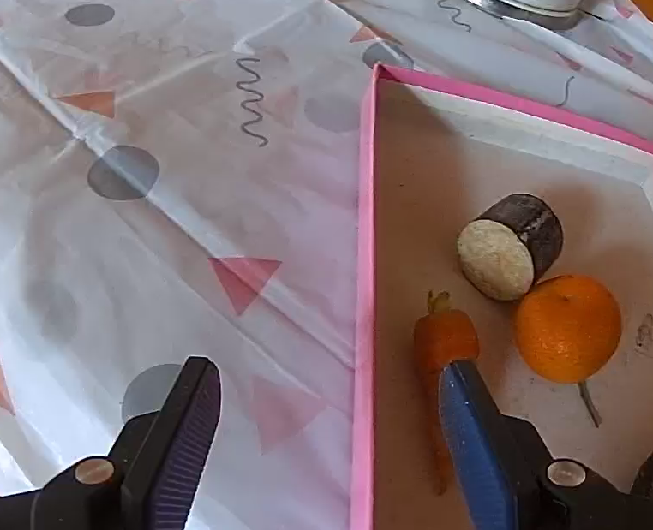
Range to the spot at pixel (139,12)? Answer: About 11.0 inches
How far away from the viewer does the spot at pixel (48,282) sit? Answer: About 6.7 inches
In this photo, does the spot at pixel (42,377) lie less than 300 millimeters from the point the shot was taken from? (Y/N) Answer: Y
